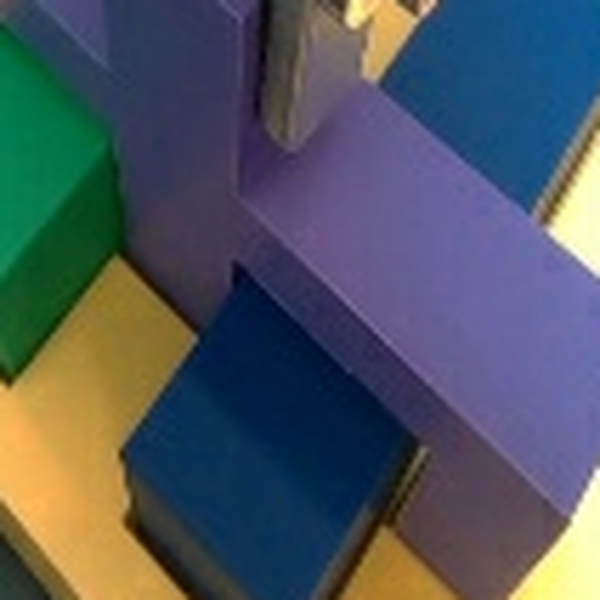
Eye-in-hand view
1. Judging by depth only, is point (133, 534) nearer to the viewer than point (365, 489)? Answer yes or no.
no
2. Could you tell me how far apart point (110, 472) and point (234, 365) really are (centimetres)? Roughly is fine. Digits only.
4
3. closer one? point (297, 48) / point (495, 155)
point (297, 48)
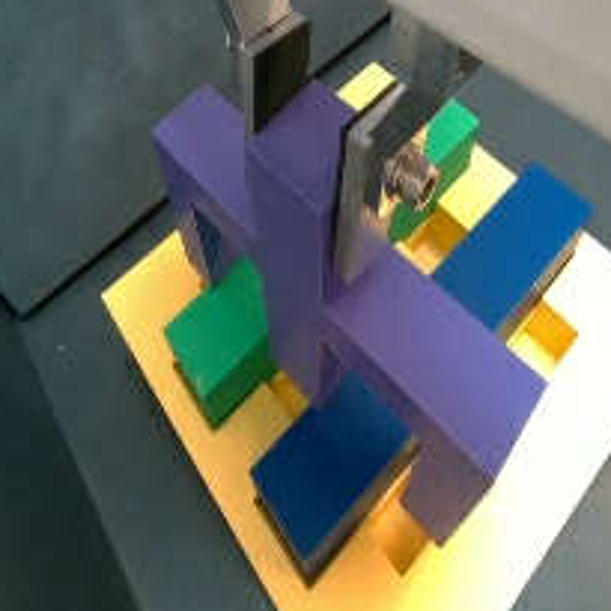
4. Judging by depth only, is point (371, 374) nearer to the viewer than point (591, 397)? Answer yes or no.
yes
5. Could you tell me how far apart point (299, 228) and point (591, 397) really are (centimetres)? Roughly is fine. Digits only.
18
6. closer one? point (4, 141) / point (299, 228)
point (299, 228)
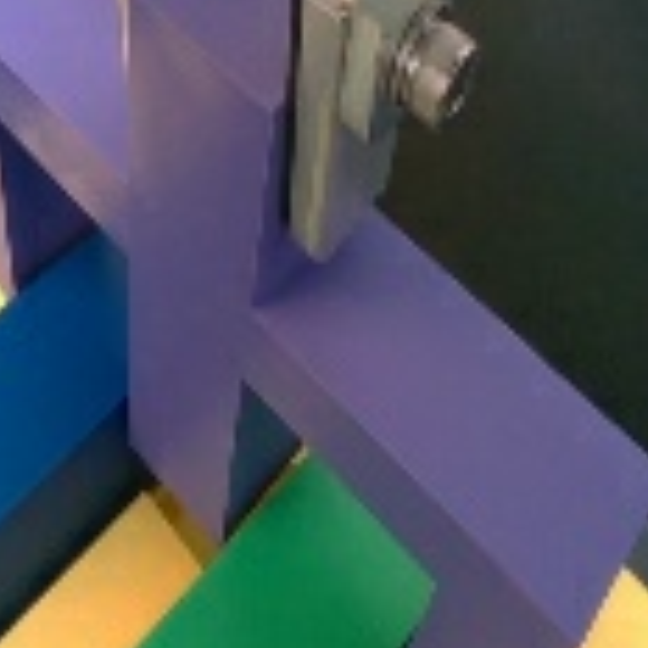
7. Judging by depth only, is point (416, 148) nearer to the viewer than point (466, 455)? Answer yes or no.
no
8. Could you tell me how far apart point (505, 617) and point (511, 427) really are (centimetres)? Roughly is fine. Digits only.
2
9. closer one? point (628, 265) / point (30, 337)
point (30, 337)
